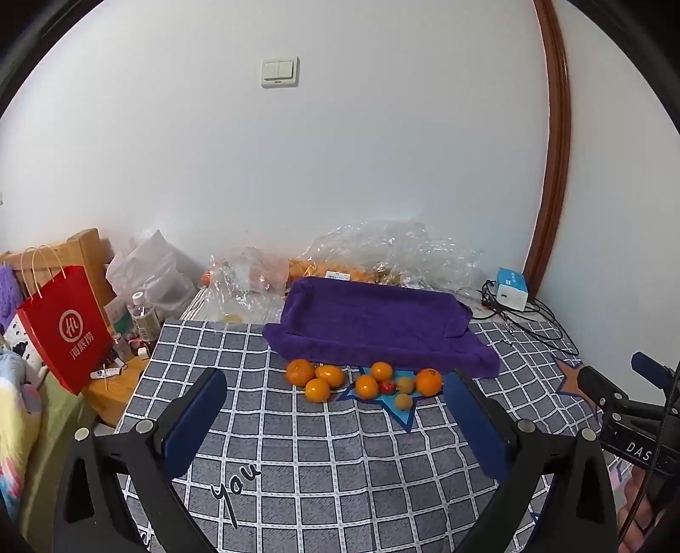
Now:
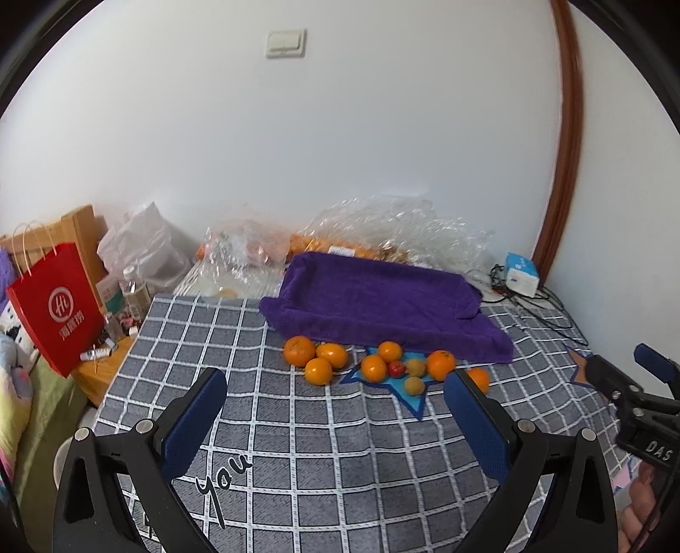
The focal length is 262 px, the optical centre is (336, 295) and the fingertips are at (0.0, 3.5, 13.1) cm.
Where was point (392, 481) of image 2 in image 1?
[383, 485]
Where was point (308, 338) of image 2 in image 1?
[307, 361]
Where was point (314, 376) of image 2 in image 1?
[313, 394]
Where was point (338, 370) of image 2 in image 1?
[335, 388]
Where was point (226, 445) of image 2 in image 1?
[237, 456]
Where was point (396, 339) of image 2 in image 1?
[388, 359]
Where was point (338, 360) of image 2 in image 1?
[334, 380]
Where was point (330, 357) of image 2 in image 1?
[328, 377]
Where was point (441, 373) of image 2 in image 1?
[428, 389]
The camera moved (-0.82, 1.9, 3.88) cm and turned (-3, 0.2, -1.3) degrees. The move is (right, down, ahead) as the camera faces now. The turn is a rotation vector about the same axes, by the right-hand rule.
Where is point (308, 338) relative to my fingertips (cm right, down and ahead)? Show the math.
In image 1: (307, 361)
Lens distortion: small
Corrected for the turn = (307, 361) rotated by (3, -0.2, 1.3) degrees = (305, 346)
Shift in y = 346 − 338 = 8 px, too small to triangulate
Depth by eye ≈ 33.7 cm
Right of the camera ≈ -3.6 cm
Down from the camera ≈ 5.7 cm
Offset = (right, down, depth) − fingertips = (-3.6, 5.7, 33.7) − (0.0, 3.5, 13.1) = (-3.6, 2.2, 20.6) cm
Between the fingers? no
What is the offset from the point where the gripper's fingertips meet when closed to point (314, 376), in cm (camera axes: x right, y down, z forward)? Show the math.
In image 1: (313, 394)
Lens distortion: small
Corrected for the turn = (313, 394) rotated by (3, -0.2, 1.3) degrees = (310, 378)
Shift in x = 310 − 314 = -4 px, too small to triangulate
Depth by eye ≈ 30.1 cm
Right of the camera ≈ -2.6 cm
Down from the camera ≈ 9.6 cm
Offset = (right, down, depth) − fingertips = (-2.6, 9.6, 30.1) − (0.0, 3.5, 13.1) = (-2.6, 6.1, 17.0) cm
Between the fingers? no
